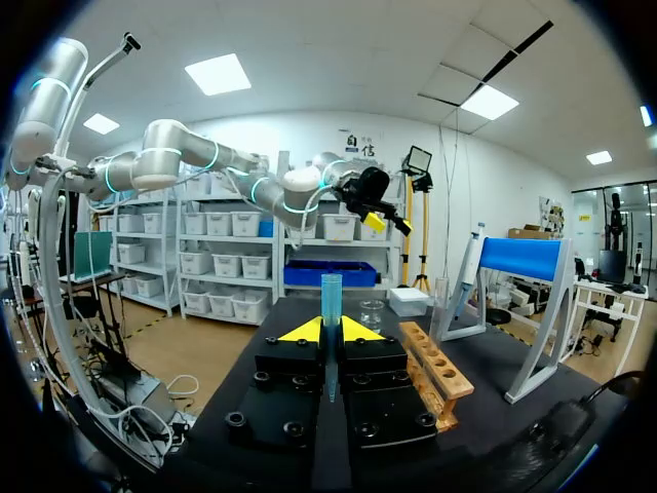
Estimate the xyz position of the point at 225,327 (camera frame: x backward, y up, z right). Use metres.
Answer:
(-1.967, -0.915, -1.142)

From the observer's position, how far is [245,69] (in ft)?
5.058

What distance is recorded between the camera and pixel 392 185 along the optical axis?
2007 millimetres

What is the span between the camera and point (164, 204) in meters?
1.873

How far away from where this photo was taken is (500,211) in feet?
8.580

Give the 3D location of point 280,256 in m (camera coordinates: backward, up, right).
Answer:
(-1.981, -0.144, -0.487)

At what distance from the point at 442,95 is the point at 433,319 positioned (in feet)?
8.575

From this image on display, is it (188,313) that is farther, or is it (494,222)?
(494,222)

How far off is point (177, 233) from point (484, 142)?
4433mm

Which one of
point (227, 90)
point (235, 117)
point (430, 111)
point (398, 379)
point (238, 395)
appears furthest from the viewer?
point (235, 117)

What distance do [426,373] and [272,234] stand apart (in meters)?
1.904

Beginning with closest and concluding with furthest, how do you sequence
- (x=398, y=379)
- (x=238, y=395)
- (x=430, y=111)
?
(x=398, y=379) < (x=238, y=395) < (x=430, y=111)

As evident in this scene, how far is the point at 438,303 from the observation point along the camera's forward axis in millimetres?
275

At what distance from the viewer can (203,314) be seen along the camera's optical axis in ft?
6.360

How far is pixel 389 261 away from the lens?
96.57 inches

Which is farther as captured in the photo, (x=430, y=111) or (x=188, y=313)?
(x=430, y=111)

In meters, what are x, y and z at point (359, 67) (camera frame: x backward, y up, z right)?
(-1.603, 1.687, 0.260)

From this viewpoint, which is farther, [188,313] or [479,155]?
[479,155]

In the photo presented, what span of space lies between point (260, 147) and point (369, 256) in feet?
6.287

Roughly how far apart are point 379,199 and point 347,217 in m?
1.388

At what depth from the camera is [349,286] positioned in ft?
6.405

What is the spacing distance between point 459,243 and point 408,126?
1731 mm

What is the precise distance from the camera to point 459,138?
2.567 metres
